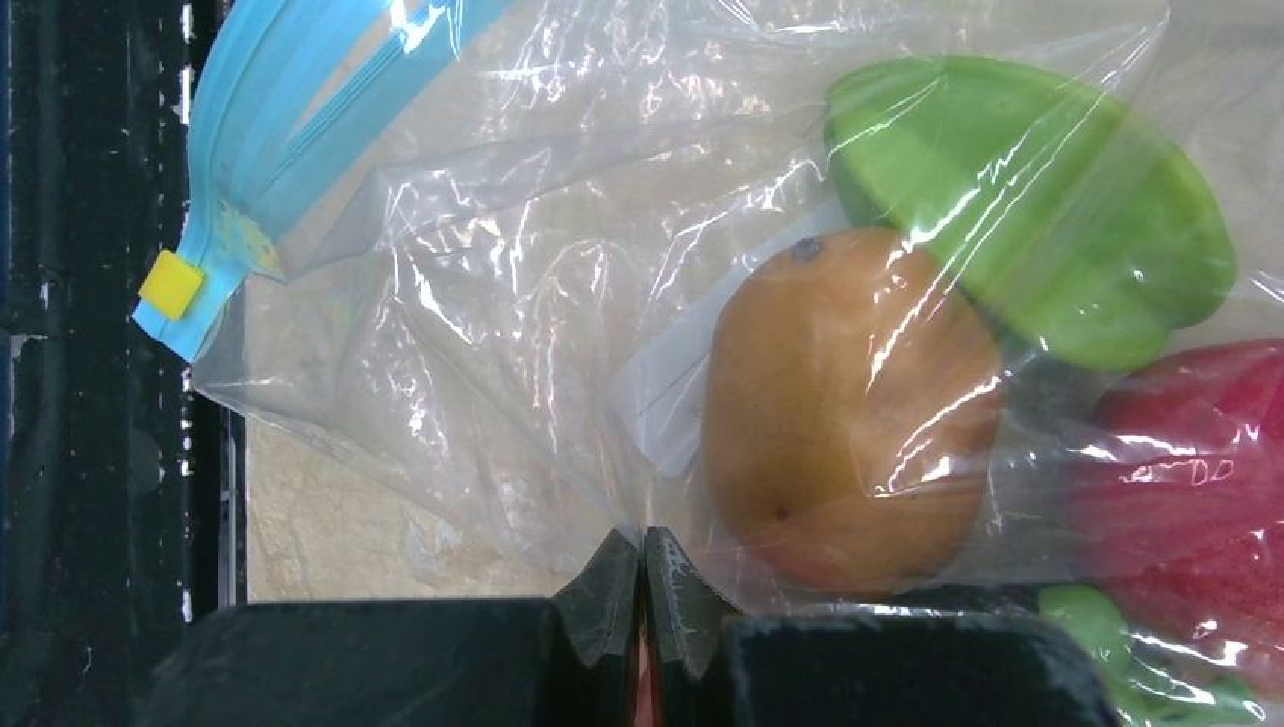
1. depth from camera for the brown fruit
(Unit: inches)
~4.9 inches.
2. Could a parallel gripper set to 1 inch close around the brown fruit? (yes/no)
No.
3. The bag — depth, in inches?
~5.2 inches.
